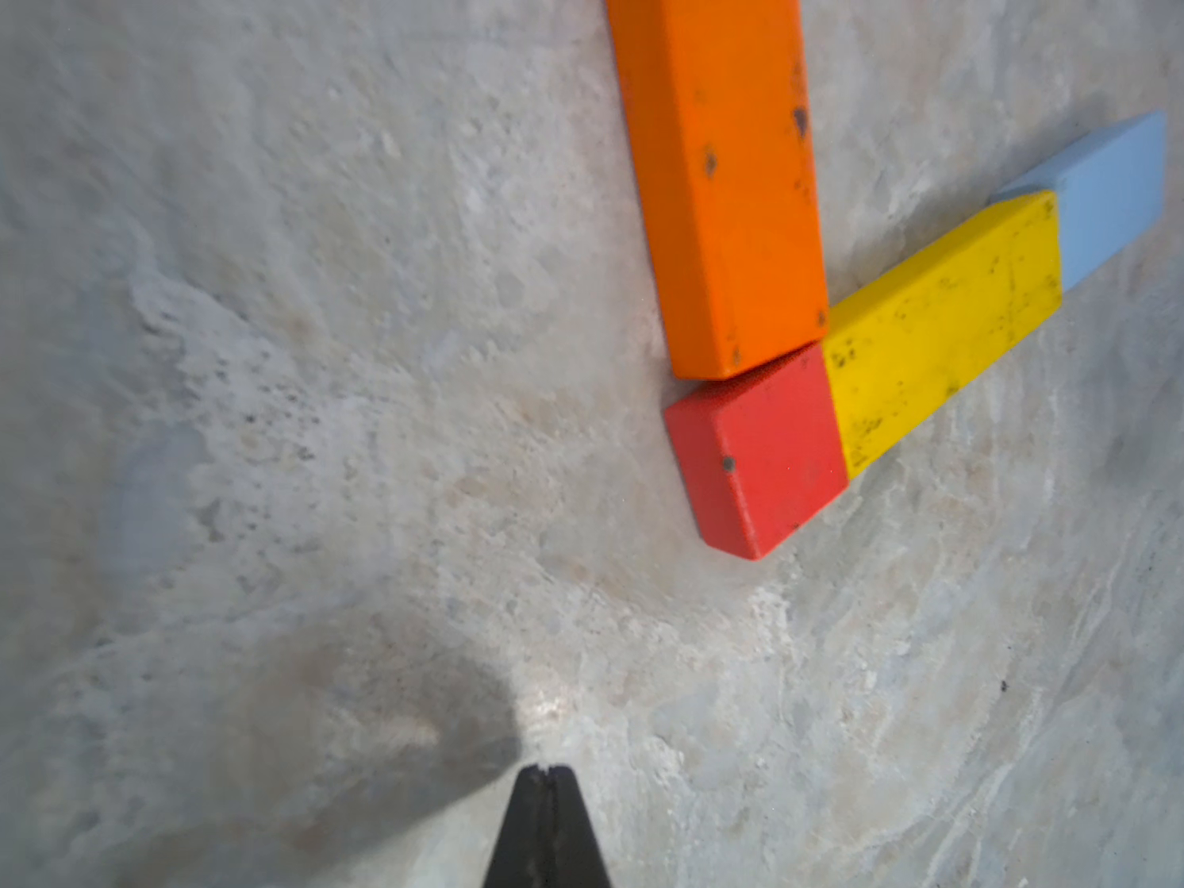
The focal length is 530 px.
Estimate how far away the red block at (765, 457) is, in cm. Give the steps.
Actual size ~ 3.3 cm
Endpoints: (685, 483), (839, 434)
Size in pixels = sqrt((839 - 685)**2 + (483 - 434)**2) = 162 px
Distance = focal length * actual size / size in pixels = 530 * 3.3 / 162 = 10.8 cm
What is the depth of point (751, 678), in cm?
13.1
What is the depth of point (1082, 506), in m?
0.200
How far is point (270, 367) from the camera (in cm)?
7.5
